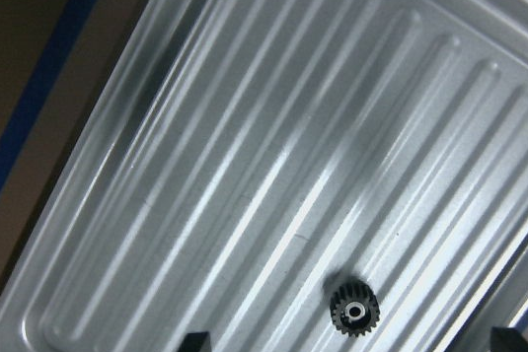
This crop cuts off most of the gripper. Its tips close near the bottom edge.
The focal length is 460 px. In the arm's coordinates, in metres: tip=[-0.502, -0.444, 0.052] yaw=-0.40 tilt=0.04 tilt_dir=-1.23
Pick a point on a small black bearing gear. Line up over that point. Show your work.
Small black bearing gear: at (354, 309)
Where the gripper would land: (337, 290)
Gap right in the picture: about 0.008 m
Gap up in the picture: about -0.008 m
Picture right, in the arm's axes = (cos(yaw), sin(yaw)) = (cos(-0.40), sin(-0.40)) = (0.921, -0.389)
Picture up, in the arm's axes = (-sin(yaw), cos(yaw)) = (0.389, 0.921)
Move = gap right * picture right + gap up * picture up = 0.008 * (0.921, -0.389) + (-0.008) * (0.389, 0.921) = (0.004, -0.010) m
Goal = tip + move = (-0.502, -0.444) + (0.004, -0.010) = (-0.498, -0.454) m
Length of the move = sqrt(0.004^2 + (-0.010)^2) = 0.011 m
Lined up already (within 0.02 m)? 0.011 < 0.02, so yes
